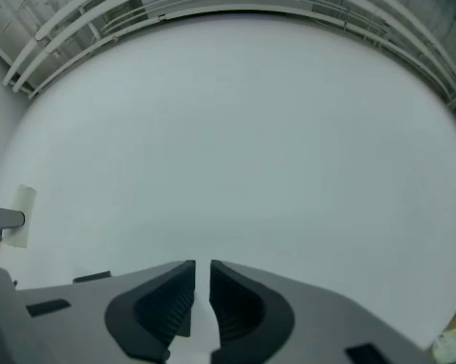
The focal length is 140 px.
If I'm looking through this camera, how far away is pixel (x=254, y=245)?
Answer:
around 22.4 centimetres
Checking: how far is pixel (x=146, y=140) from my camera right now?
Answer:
around 29.0 centimetres
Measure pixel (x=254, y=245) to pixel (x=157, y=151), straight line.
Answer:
around 26.3 centimetres
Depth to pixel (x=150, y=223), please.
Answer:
around 23.1 centimetres
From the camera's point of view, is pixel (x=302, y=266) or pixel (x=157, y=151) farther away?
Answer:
pixel (x=157, y=151)
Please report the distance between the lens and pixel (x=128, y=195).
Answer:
around 24.8 centimetres
